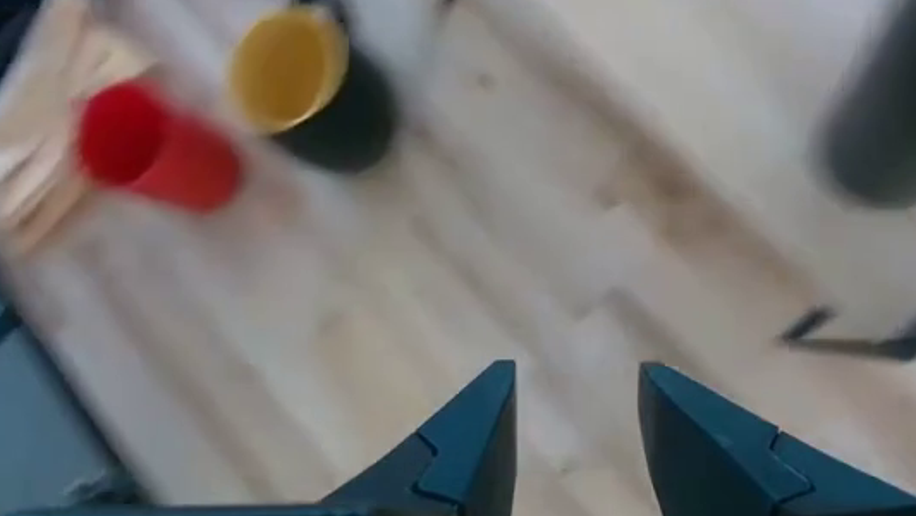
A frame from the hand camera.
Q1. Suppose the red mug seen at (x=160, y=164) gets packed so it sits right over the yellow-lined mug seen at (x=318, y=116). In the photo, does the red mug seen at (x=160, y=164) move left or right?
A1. Right.

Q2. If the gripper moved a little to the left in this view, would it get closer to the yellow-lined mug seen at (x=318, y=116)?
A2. Yes.

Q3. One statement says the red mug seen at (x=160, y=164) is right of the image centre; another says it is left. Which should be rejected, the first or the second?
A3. The first.

